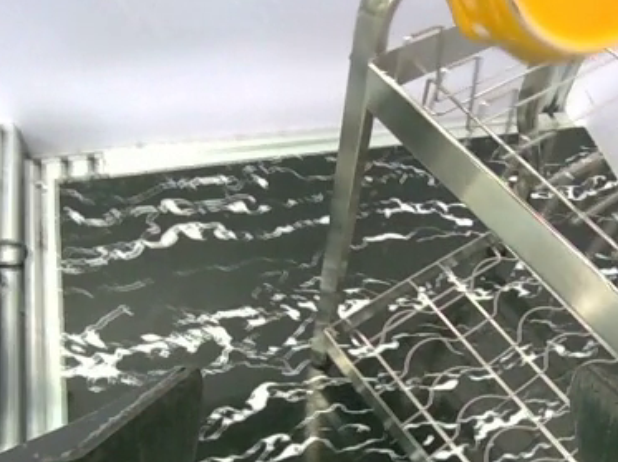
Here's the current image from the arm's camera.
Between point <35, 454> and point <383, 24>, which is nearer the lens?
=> Point <35, 454>.
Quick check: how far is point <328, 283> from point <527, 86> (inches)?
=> 9.2 inches.
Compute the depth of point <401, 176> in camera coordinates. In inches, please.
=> 32.6 inches.
